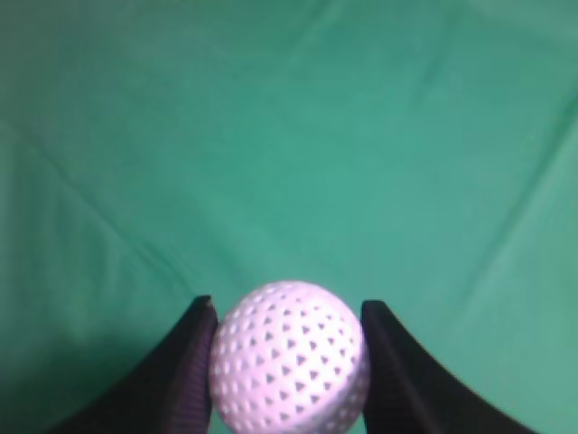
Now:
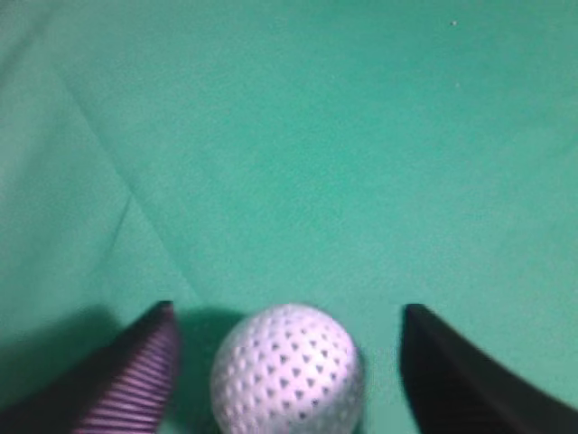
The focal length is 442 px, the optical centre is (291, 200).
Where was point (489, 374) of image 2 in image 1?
on the gripper
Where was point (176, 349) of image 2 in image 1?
on the gripper
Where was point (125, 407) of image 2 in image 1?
on the gripper
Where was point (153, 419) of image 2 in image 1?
on the gripper
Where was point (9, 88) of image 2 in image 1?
[8, 148]
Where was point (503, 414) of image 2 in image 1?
on the gripper
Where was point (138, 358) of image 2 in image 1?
on the gripper
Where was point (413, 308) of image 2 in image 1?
on the gripper
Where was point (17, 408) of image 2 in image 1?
on the gripper
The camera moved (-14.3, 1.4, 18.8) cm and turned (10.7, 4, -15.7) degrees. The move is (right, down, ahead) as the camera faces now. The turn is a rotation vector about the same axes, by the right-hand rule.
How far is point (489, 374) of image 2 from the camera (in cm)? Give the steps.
Match in image 1: it moves with the camera, so can't triangulate
Estimated depth ≈ 8.1 cm
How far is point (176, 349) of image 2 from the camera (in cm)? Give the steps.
Match in image 1: it moves with the camera, so can't triangulate
Estimated depth ≈ 11.3 cm
